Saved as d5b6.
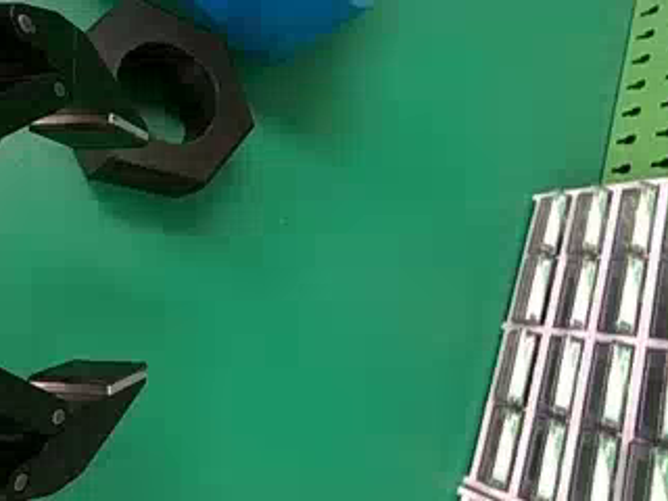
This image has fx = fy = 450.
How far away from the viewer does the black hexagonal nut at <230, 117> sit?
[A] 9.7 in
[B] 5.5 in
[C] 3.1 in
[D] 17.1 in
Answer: A
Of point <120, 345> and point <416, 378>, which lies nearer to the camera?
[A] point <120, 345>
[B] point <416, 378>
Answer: A
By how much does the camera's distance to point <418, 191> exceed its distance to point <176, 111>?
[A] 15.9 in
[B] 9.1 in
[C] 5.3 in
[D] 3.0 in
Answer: C
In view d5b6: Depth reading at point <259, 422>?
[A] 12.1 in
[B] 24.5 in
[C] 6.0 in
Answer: A
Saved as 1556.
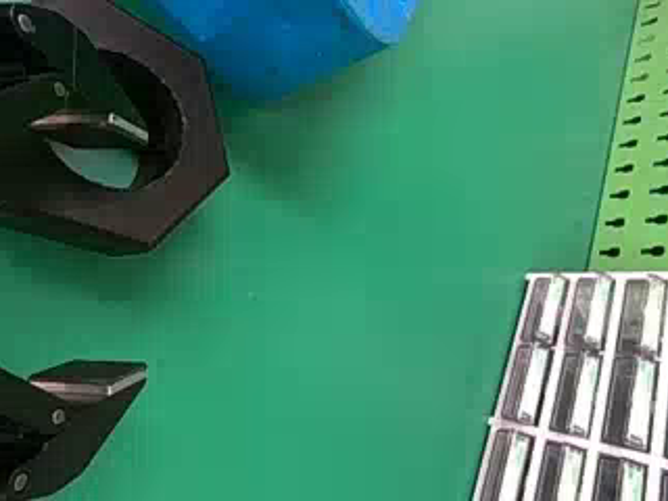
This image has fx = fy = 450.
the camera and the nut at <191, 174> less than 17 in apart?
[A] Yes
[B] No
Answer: A
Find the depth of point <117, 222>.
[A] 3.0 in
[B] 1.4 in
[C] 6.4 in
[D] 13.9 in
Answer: C
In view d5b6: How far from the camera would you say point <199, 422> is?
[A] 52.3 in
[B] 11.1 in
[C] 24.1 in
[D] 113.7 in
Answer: B
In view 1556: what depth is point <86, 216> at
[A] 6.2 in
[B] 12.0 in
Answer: A
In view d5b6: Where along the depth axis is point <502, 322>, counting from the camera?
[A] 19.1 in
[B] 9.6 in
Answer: A
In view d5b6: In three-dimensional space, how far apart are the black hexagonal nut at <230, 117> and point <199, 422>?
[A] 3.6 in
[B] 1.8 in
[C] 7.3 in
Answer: C
